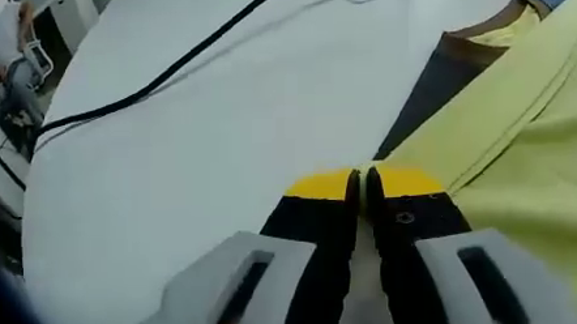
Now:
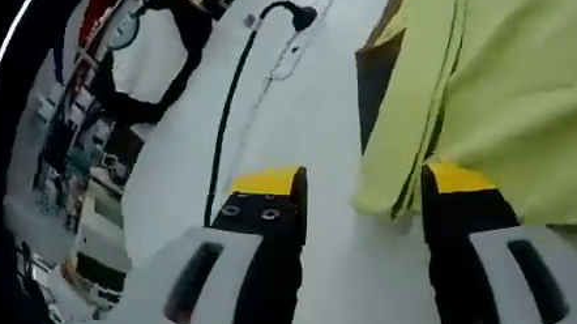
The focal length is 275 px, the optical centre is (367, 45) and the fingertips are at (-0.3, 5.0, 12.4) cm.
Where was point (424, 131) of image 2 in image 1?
[480, 158]
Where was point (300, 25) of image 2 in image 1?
out of view
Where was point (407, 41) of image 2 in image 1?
[503, 61]
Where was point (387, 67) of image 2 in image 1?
[471, 69]
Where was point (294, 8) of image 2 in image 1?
out of view
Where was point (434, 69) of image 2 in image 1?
[519, 106]
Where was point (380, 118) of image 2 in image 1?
[444, 111]
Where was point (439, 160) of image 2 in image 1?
[470, 196]
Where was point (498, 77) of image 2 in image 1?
[564, 153]
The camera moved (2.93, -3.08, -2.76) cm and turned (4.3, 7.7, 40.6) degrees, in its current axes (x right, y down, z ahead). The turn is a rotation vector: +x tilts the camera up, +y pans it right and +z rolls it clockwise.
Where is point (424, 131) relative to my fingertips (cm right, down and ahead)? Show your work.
In image 1: (480, 158)
Lens distortion: too large to triangulate
Depth: about 15.2 cm
Right of the camera: about 3.4 cm
Down from the camera: about 5.0 cm
Offset = (right, down, depth) - fingertips = (3.4, 5.0, 15.2) - (-0.3, 5.0, 12.4) = (3.7, 0.0, 2.8) cm
Between the fingers? no
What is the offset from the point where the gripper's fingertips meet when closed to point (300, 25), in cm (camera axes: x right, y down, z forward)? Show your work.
In image 1: out of view, so can't triangulate
Depth: about 35.7 cm
Right of the camera = (x - centre x) * depth / focal length = (300 - 367) * 35.7 / 275 = -8.7 cm
Down from the camera = (y - centre y) * depth / focal length = (25 - 45) * 35.7 / 275 = -2.6 cm
Offset = (right, down, depth) - fingertips = (-8.7, -2.6, 35.7) - (-0.3, 5.0, 12.4) = (-8.4, -7.6, 23.3) cm
Between the fingers? no
